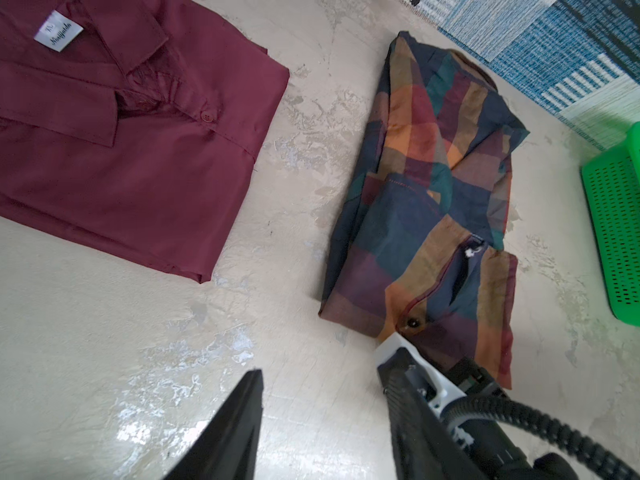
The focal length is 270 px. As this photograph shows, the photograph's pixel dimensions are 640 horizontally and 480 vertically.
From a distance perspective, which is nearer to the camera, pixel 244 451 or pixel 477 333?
pixel 244 451

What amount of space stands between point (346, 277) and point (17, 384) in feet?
0.933

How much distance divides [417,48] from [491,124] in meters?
0.169

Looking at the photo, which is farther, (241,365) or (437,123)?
(437,123)

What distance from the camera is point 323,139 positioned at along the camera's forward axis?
35.1cm

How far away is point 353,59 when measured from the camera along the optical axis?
39.6cm

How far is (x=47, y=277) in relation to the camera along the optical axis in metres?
0.234

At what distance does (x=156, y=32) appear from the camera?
0.817 ft

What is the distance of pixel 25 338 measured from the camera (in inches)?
8.76

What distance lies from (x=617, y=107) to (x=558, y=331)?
1.558 feet

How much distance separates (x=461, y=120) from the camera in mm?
422

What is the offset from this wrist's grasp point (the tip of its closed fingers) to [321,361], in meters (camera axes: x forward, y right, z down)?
(0.203, 0.001, 0.076)

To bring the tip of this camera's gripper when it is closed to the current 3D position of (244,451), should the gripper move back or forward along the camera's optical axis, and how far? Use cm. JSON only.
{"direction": "back", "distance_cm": 2.3}

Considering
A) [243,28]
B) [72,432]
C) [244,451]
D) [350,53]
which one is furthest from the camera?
[350,53]

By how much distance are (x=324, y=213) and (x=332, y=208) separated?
13 millimetres

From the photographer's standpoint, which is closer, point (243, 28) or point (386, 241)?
point (386, 241)

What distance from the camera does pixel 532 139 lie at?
1.695 feet

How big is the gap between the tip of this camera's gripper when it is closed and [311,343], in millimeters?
211

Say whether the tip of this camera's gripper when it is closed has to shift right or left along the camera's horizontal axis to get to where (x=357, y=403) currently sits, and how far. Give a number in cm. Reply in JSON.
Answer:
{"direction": "right", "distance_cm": 4.2}

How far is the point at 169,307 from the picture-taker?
26.0 centimetres

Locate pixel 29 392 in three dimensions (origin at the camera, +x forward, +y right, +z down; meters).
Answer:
(0.218, -0.228, 0.112)

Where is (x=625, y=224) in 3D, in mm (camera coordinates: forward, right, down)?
(471, 550, -27)

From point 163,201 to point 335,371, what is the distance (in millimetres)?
240

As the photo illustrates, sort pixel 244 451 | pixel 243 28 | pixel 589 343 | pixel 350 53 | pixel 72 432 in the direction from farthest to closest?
pixel 589 343, pixel 350 53, pixel 243 28, pixel 72 432, pixel 244 451

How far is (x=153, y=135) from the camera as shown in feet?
0.842

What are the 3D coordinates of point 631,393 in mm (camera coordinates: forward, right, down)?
(476, 556, 255)

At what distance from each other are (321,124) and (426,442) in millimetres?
345
